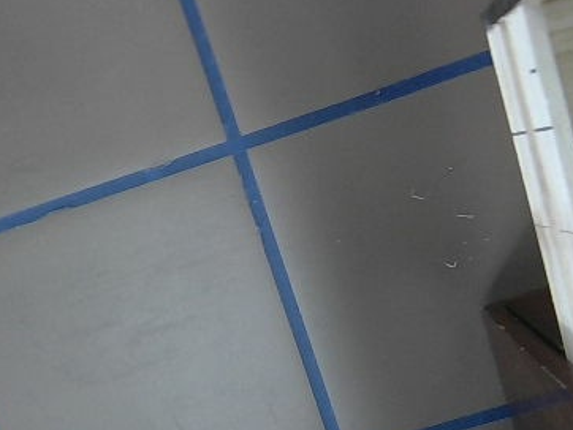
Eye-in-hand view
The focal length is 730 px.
The surface at (512,410) — depth in meters?
Answer: 0.509
What's the z-distance of the surface at (67,394) from the camera in meters?
Answer: 0.518
What's the range from the camera to the surface at (478,324) in meters?
Answer: 0.511
Is the surface at (537,220) nearer to the camera than the surface at (5,215), or the other way round?
Answer: surface at (537,220)
Where along the depth axis is the surface at (508,316), counting from the camera in meters?
Answer: 0.492
